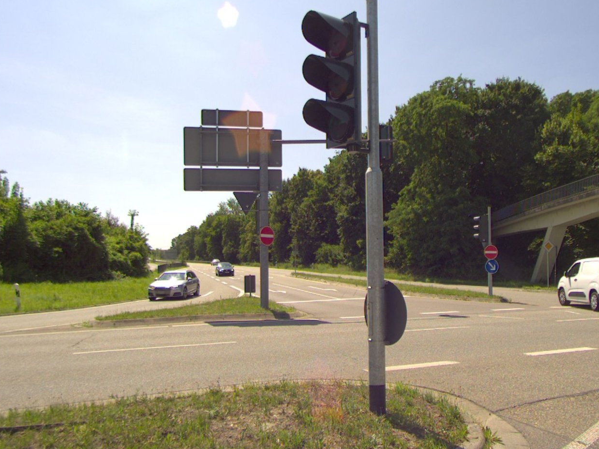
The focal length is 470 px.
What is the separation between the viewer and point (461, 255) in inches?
1651

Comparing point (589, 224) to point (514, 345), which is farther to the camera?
point (589, 224)

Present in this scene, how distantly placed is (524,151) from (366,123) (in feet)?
153

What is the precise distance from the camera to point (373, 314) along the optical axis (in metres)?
4.33

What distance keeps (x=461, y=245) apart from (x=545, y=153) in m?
10.5

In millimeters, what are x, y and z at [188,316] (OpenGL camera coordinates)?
(-3154, -2501, -13344)

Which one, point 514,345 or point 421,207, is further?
point 421,207

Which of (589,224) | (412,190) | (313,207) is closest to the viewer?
(589,224)

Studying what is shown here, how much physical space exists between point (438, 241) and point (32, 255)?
3116 centimetres

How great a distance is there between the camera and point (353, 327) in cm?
1075

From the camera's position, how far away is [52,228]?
30.2 metres

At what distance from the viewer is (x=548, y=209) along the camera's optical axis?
35834mm

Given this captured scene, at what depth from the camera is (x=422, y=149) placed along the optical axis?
147 ft

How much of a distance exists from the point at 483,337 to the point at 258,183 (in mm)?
8661

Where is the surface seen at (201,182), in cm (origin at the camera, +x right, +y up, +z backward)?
(-315, 131, -1538)

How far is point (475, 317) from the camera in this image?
13.0 metres

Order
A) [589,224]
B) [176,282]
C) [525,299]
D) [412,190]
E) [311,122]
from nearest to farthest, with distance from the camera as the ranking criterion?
[311,122] < [525,299] < [176,282] < [589,224] < [412,190]

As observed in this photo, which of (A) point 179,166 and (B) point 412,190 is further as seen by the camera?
(B) point 412,190

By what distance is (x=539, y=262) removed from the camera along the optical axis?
3719cm

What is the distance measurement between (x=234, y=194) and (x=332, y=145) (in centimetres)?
1136

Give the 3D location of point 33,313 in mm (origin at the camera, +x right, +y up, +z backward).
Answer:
(-9041, -2917, -16142)

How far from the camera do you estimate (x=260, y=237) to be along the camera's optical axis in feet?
50.0

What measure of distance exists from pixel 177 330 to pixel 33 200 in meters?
26.9
